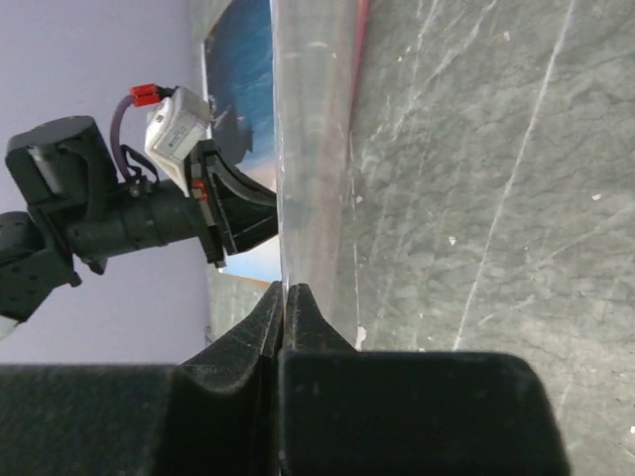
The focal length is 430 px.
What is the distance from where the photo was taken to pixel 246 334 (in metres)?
0.094

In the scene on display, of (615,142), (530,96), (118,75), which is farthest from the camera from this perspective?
(118,75)

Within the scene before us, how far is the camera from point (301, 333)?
9.4cm

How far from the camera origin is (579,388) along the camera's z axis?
9.22 inches

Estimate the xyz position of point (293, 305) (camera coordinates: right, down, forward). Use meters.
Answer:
(-0.006, 0.018, 0.114)

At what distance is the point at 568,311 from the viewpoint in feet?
0.775

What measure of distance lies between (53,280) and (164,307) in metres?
0.498

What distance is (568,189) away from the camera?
0.231 meters

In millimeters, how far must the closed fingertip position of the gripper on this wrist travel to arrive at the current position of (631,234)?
170

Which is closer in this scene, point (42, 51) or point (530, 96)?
point (530, 96)

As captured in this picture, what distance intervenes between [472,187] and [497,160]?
0.081 feet

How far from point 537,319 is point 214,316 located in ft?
2.191

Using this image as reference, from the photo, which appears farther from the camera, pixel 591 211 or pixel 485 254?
pixel 485 254

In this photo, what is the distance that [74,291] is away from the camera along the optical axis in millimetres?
746

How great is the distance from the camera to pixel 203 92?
0.744m

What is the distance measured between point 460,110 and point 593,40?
0.278ft

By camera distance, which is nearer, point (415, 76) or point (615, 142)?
point (615, 142)

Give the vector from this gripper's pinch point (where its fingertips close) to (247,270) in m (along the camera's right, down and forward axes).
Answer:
(-0.096, 0.030, 0.495)

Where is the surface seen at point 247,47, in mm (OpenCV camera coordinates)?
(-93, -254, 568)

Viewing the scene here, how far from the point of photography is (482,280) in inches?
11.13

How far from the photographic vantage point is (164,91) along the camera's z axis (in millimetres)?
326

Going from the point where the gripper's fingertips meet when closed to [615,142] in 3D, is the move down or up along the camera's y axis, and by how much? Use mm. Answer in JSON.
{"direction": "up", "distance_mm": 64}

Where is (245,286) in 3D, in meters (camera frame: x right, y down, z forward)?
(-0.111, 0.074, 0.663)

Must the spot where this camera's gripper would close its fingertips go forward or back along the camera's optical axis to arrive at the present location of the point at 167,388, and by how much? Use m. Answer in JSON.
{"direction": "back", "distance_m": 0.117}

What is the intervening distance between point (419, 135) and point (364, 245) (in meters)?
0.113

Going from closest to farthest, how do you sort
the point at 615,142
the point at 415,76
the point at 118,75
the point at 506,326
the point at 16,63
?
1. the point at 615,142
2. the point at 506,326
3. the point at 415,76
4. the point at 16,63
5. the point at 118,75

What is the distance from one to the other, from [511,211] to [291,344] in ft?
0.707
